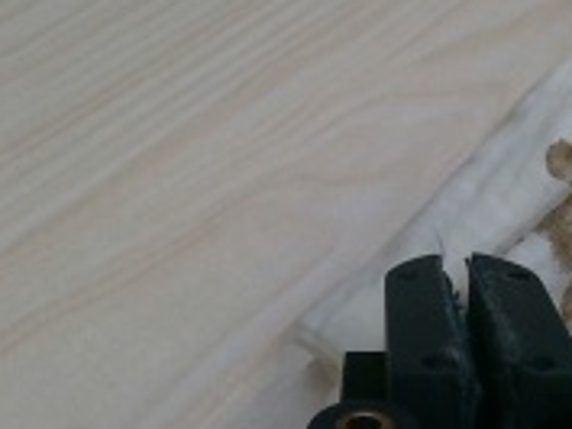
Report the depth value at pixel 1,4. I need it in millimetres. 246 mm.
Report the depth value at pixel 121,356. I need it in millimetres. 169 mm.
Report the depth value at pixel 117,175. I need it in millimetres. 200 mm.
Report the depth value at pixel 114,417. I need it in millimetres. 160 mm.
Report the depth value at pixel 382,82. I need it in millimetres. 206 mm.
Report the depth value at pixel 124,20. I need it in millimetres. 235 mm.
